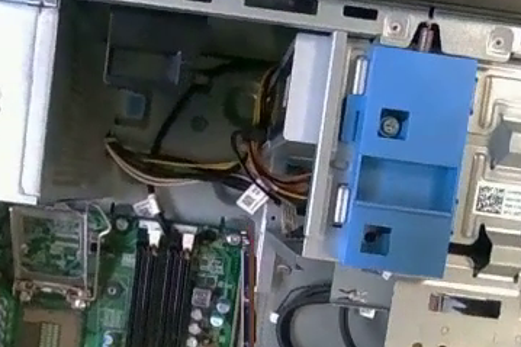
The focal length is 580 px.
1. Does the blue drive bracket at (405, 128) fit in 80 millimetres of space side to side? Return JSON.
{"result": true}
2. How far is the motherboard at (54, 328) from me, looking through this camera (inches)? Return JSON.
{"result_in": 14.6}
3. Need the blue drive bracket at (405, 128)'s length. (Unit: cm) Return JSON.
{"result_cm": 8.1}
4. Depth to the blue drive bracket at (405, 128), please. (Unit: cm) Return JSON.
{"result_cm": 21.3}
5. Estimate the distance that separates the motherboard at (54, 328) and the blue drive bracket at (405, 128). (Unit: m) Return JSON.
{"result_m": 0.255}
